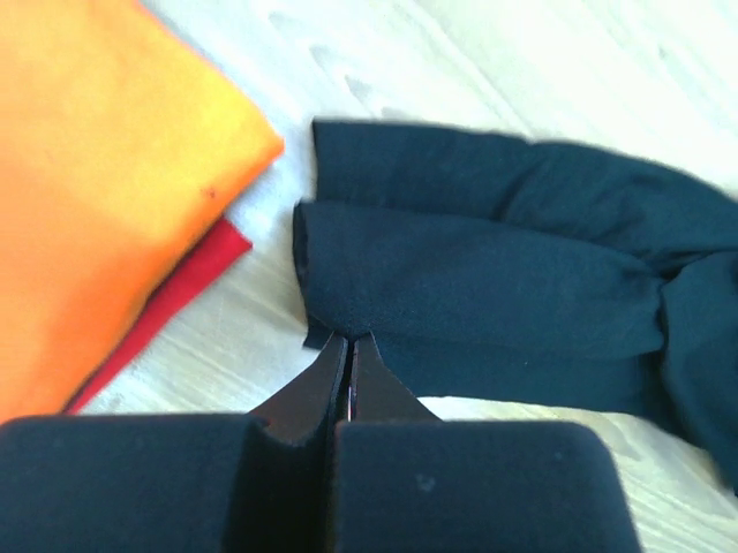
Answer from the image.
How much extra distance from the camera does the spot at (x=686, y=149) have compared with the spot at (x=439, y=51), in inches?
2.6 in
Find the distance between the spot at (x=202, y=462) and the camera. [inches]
1.3 in
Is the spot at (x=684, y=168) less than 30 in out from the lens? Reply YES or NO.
YES
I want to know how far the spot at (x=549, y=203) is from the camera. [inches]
11.0 in
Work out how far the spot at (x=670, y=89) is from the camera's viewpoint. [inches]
12.7 in
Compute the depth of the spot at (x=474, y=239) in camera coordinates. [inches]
9.6 in
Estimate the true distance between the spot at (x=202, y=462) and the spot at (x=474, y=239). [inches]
8.8 in
